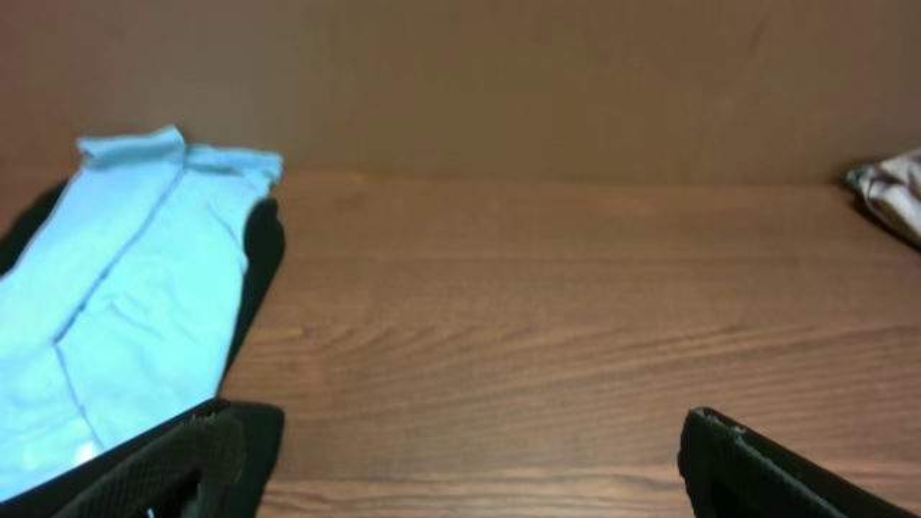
(1) Distance the end effector must still advance to draw even with the light blue garment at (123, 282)? A rough figure will do.
Solution: 256 millimetres forward.
(2) Is the light blue garment right of the gripper or left of it?
Solution: It's left for the light blue garment.
